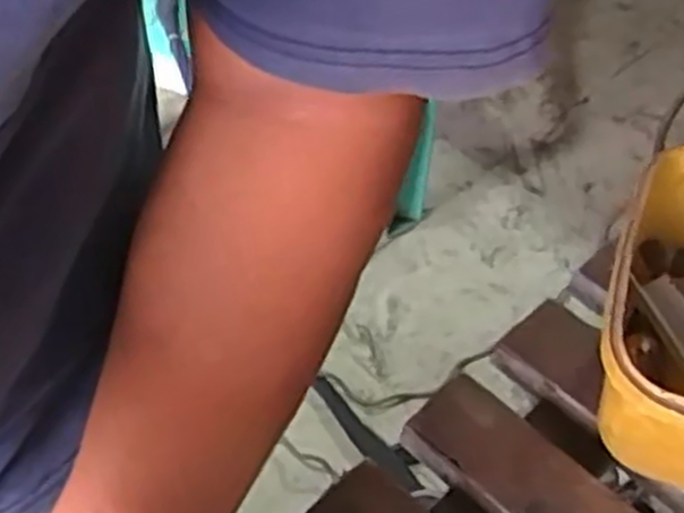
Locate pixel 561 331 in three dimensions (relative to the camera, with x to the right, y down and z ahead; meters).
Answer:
(0.125, 0.044, 0.500)

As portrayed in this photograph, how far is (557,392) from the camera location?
0.48m

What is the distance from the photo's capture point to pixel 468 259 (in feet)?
5.66

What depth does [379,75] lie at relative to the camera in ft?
1.05

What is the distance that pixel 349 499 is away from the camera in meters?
0.43

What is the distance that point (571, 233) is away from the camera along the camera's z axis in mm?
1768

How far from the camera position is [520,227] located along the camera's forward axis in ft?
5.72

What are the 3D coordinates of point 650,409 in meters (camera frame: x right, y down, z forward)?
(0.132, 0.067, 0.373)

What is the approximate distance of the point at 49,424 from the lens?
40.1 cm

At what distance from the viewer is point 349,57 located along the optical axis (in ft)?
1.02

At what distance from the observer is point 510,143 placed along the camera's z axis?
1914mm

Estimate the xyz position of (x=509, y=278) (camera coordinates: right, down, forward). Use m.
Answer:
(0.317, 0.048, 1.678)
